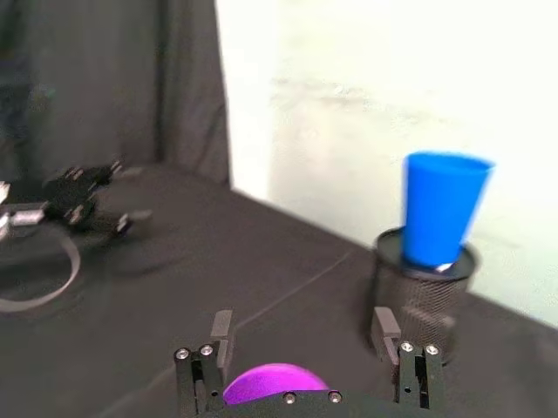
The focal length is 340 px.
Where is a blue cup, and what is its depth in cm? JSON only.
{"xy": [446, 182], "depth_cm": 24.2}
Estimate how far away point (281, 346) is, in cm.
32.4
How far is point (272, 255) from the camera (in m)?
0.473
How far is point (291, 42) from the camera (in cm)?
85.6
